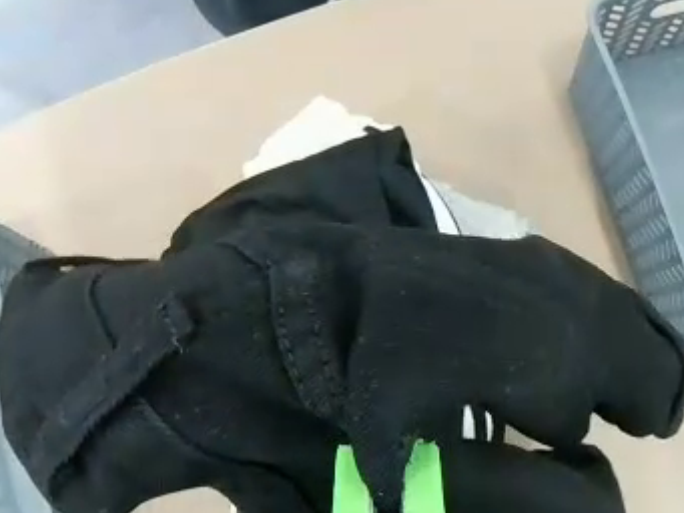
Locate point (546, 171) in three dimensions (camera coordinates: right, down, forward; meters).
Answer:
(0.163, -0.068, 0.561)

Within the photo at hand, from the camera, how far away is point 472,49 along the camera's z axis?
0.583 meters

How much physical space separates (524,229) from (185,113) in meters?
0.296

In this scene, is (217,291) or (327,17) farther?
(327,17)

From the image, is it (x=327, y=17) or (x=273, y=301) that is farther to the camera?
(x=327, y=17)

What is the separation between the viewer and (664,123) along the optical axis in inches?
21.79

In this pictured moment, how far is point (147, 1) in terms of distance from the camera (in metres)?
1.606

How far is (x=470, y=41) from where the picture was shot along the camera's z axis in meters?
0.584

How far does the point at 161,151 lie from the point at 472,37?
0.278 meters

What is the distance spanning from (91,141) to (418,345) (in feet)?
1.722

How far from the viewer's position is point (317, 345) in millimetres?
142

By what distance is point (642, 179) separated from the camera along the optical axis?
0.447 metres

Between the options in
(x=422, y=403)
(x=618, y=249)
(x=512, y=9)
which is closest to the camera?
(x=422, y=403)

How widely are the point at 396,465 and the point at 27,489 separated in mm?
530

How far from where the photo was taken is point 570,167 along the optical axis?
0.560m

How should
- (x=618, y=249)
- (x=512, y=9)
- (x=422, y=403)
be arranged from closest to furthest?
1. (x=422, y=403)
2. (x=618, y=249)
3. (x=512, y=9)

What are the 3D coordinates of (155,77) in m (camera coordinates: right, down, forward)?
(-0.163, -0.156, 0.604)

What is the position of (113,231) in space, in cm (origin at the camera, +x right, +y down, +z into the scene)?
(-19.1, -2.1, 58.6)

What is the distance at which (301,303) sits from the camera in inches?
5.72

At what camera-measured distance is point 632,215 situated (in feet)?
1.632

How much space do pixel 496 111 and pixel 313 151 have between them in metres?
0.166

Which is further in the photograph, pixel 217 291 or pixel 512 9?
pixel 512 9

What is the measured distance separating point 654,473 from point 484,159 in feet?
0.942
